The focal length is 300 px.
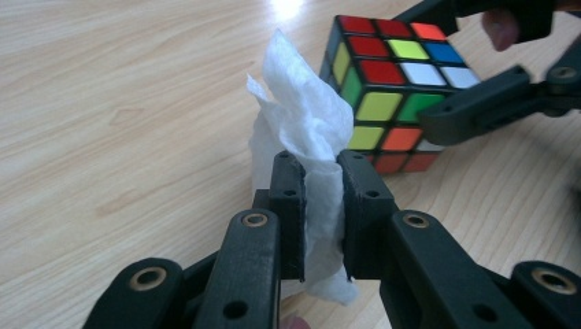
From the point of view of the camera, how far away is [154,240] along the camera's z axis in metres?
0.142

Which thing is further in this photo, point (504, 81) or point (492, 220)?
point (492, 220)

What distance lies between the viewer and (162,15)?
26.4 cm

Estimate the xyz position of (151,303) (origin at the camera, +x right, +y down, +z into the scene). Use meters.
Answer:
(-0.023, 0.023, 0.049)

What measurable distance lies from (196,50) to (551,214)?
268 mm

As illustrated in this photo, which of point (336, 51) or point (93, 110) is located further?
point (93, 110)

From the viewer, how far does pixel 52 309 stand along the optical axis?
0.121 meters

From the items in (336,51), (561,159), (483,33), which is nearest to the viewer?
(336,51)

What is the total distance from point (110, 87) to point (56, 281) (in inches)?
5.12

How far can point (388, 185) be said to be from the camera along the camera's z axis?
0.176 meters

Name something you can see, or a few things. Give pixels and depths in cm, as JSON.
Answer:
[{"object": "white wipe", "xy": [306, 130], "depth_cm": 7.9}]

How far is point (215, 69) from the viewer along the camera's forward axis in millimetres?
226

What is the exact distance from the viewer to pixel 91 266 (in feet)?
0.432

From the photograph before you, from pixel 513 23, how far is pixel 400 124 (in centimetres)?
8.8

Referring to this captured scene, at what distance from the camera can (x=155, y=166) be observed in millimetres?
167

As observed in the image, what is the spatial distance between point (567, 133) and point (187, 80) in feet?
0.944

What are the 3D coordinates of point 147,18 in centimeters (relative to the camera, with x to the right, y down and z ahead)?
(-12.5, -12.8, 25.8)

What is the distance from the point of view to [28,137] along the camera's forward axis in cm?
17.0
